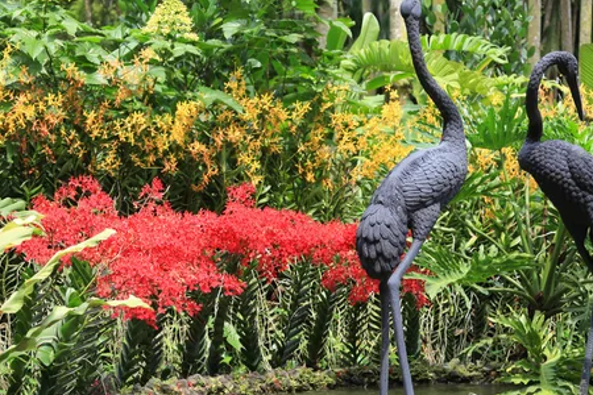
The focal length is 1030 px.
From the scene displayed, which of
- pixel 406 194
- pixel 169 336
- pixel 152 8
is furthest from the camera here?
pixel 152 8

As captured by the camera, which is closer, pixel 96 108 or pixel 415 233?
pixel 415 233

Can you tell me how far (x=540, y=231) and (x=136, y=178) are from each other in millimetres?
2991

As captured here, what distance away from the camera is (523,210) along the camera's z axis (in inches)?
289

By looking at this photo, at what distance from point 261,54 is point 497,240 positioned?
2.42 m

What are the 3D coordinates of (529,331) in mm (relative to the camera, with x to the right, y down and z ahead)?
(1482, 852, 6528)

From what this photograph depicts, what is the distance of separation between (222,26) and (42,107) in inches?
70.5

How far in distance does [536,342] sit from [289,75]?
3063 millimetres

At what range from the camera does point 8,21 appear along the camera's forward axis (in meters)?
7.94

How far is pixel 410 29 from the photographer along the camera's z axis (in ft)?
18.8

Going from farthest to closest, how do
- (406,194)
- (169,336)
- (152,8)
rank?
1. (152,8)
2. (169,336)
3. (406,194)

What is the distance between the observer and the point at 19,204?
231 inches

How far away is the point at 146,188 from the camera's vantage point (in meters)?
6.50

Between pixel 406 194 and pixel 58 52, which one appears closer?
pixel 406 194

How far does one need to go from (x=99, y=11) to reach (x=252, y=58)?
20769 millimetres

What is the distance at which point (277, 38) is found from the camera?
26.6 ft

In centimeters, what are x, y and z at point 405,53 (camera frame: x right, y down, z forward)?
(102, -136, 962)

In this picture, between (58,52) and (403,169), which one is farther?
(58,52)

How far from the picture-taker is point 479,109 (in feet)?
26.8

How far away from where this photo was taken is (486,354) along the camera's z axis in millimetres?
7379

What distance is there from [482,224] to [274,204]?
5.14ft

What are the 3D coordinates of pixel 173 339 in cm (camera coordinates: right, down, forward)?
(-84, 96, 700)

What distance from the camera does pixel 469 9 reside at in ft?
39.6
